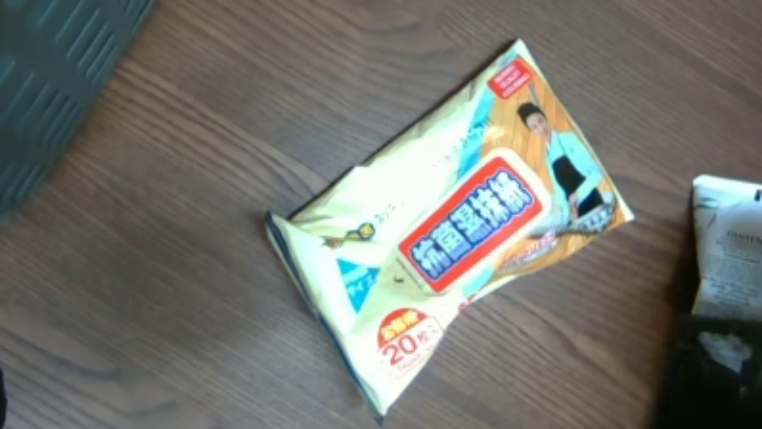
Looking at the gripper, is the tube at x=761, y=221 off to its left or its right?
right
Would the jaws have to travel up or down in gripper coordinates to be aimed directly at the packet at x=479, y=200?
down
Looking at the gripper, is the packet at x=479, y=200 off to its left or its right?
right
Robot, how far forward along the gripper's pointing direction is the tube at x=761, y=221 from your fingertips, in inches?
9.9 inches
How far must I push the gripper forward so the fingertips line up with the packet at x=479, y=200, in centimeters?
25.0 centimeters
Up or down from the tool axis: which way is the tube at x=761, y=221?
down
